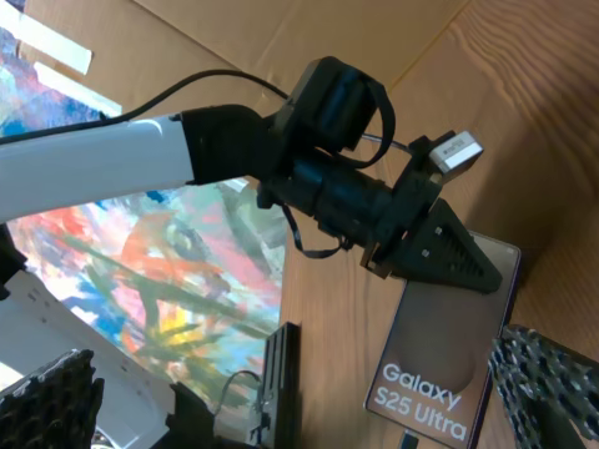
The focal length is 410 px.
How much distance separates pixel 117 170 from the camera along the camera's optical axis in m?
0.290

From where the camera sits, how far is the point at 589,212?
0.305m

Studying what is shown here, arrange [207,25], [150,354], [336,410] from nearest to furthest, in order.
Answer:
[336,410]
[207,25]
[150,354]

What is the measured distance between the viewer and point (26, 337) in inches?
12.25

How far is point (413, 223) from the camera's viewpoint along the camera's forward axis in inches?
12.20

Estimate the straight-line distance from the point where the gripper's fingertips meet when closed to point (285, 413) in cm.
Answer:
43.9

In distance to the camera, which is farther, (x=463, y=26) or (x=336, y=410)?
(x=463, y=26)

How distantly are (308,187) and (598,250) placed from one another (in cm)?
20.7

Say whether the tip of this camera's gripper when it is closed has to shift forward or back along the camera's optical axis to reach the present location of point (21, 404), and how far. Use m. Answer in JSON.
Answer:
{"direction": "back", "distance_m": 0.027}

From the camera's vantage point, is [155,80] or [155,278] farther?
[155,278]

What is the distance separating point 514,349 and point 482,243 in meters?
0.264

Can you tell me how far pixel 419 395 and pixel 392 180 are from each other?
0.334m

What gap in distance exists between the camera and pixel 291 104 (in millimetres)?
329

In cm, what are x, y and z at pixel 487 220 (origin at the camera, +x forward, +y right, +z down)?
(38.6, 17.5, -0.4)

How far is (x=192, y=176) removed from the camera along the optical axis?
30.6cm

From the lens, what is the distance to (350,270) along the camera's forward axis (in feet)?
1.817

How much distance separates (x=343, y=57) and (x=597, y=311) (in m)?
0.564

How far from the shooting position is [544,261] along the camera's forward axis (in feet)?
1.037

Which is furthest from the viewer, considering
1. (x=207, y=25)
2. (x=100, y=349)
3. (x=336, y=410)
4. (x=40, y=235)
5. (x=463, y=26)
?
(x=40, y=235)

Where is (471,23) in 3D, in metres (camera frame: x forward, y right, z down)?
(0.590, 0.246, -0.290)

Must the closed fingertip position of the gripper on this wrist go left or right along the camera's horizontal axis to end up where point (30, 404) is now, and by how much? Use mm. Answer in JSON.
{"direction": "left", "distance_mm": 43}

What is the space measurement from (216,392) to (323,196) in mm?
1399

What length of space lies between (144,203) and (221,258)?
0.797ft

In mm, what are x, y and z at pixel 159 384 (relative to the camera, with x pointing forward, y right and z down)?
(405, -143, 163)

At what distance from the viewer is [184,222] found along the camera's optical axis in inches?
39.21

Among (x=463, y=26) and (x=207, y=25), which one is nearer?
(x=463, y=26)

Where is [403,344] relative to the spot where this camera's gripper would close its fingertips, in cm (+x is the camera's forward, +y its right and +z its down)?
(21.6, 8.4, 5.7)
